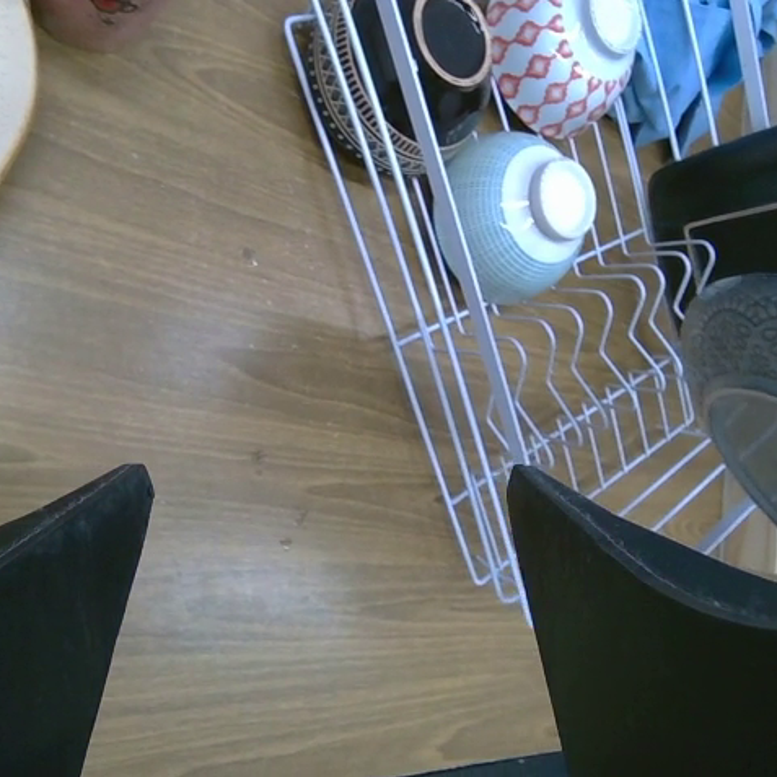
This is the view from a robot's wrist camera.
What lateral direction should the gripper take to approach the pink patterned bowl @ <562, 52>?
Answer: Right
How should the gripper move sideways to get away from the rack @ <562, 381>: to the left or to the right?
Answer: Left
